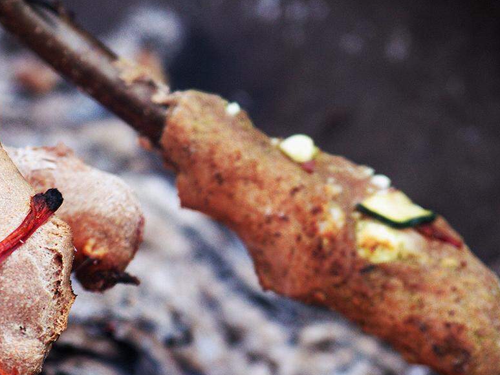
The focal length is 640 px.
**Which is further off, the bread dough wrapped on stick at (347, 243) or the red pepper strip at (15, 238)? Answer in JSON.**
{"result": "bread dough wrapped on stick"}

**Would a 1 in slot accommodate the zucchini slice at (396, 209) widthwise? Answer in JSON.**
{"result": true}

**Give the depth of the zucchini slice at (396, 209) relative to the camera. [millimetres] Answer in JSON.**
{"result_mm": 264}

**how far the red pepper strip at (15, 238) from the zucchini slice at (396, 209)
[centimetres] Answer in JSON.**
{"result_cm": 15.8}

